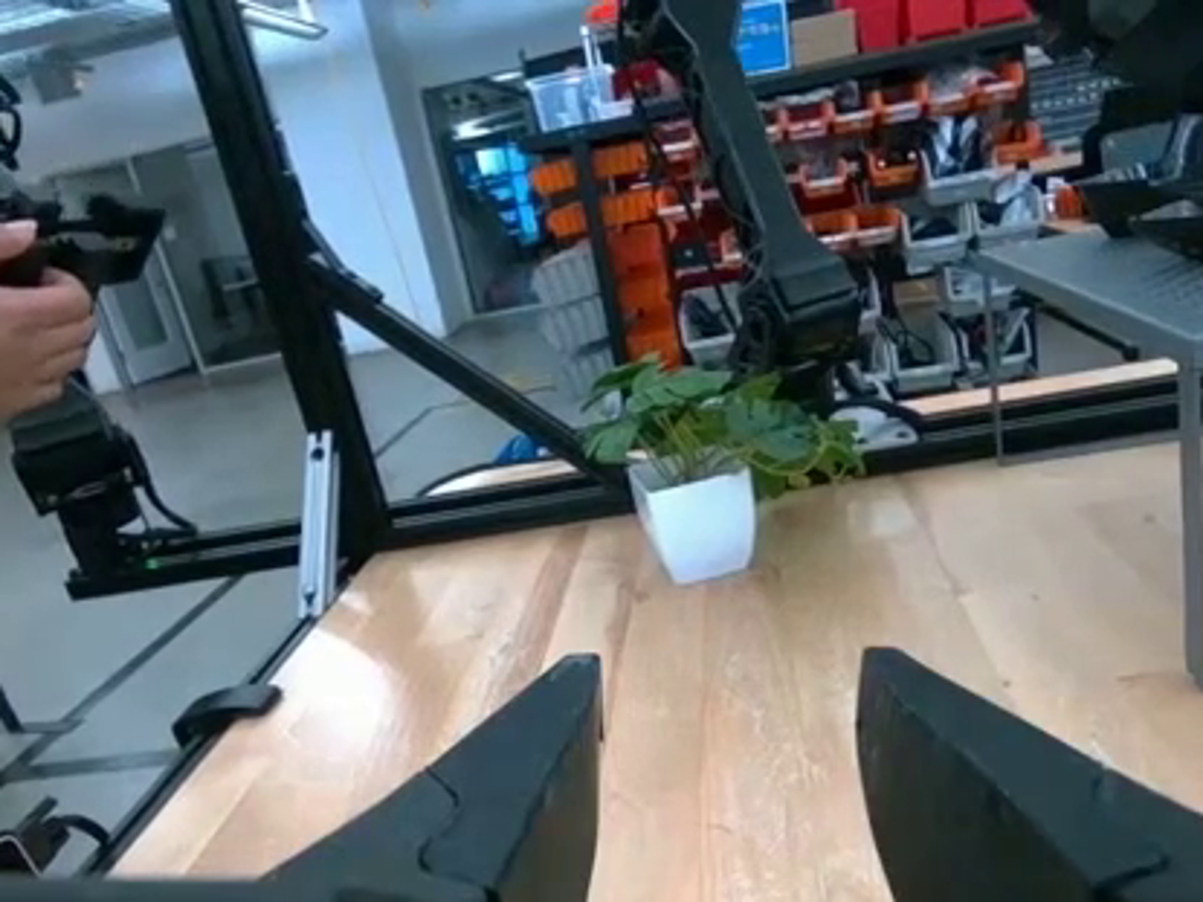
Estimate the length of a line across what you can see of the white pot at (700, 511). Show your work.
Actual span: about 6.6 cm
Edges: (644, 524), (755, 524)
Span in the image = 755 - 644 = 111 px
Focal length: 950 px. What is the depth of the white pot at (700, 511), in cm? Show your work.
Depth = focal length * actual span / span in the image = 950 * 6.6 / 111 = 56.5 cm
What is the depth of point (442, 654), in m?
0.559
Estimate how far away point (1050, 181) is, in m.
2.090
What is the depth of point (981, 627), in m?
0.467
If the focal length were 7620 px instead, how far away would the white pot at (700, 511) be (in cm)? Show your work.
Depth = focal length * actual span / span in the image = 7620 * 6.6 / 111 = 453.1 cm
